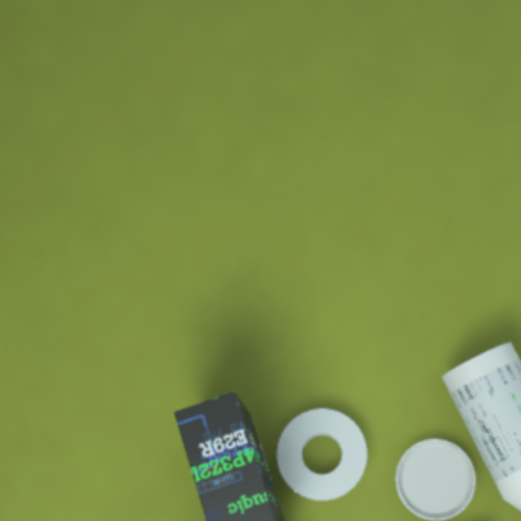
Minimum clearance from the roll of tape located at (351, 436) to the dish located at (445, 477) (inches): 1.0 in
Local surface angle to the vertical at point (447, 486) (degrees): 90°
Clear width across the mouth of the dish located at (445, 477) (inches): 2.4 in
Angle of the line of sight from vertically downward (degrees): 15°
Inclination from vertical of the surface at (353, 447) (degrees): 90°
